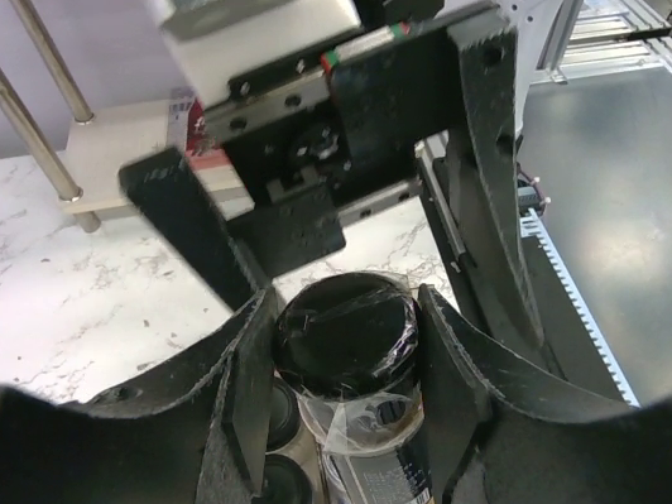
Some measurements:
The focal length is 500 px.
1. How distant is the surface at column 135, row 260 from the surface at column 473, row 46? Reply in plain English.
Straight line: 61.6 centimetres.
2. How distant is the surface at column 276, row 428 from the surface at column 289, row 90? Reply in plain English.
Straight line: 33.8 centimetres.
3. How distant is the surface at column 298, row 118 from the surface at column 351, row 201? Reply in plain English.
Straight line: 5.8 centimetres.
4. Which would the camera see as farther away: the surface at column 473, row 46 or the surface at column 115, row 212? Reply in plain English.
The surface at column 115, row 212 is deeper.
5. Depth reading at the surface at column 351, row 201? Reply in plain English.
Approximately 22.2 centimetres.
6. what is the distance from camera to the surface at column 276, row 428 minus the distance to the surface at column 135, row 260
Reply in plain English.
Approximately -24.8 centimetres.
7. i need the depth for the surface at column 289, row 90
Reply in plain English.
Around 15.8 centimetres.
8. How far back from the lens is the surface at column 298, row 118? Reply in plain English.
I'd estimate 17.3 centimetres.
